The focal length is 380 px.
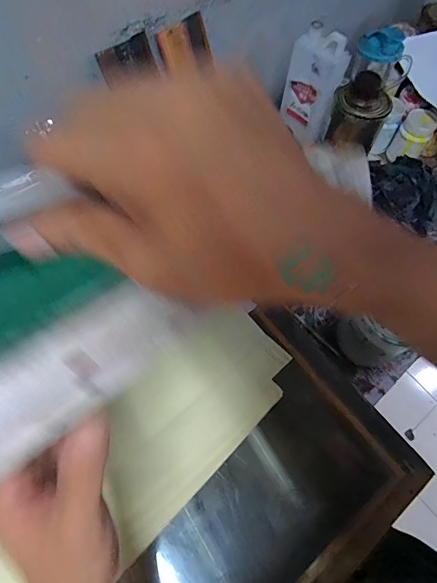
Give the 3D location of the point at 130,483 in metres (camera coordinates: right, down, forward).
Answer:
(-0.093, 0.202, 0.400)

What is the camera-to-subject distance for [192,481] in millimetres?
408

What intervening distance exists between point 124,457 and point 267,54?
2.654 ft

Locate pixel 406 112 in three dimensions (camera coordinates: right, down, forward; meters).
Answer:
(0.383, -0.365, 0.772)

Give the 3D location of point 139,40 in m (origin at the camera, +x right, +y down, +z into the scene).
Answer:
(-0.120, -0.382, 0.579)

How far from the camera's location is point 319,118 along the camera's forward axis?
75.2cm

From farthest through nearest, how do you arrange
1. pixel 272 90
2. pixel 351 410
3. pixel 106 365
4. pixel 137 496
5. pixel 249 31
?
1. pixel 272 90
2. pixel 249 31
3. pixel 351 410
4. pixel 137 496
5. pixel 106 365

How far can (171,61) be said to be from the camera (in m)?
0.613

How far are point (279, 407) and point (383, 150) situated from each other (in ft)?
1.962

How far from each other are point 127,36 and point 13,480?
605 mm

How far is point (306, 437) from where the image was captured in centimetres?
57.4

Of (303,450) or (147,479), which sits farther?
(303,450)

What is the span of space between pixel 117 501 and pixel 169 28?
65.8cm

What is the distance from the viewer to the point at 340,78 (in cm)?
68.1

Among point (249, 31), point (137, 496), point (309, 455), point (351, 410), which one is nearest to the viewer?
point (137, 496)

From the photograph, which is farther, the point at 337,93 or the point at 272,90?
the point at 272,90

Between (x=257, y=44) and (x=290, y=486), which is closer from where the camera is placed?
(x=290, y=486)

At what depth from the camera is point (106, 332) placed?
0.517 ft

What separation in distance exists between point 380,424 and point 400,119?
630 millimetres

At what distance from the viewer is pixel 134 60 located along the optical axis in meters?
0.582

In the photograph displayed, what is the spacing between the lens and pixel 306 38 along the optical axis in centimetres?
66.2

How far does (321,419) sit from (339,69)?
0.598 meters

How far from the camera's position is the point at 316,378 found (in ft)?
1.539
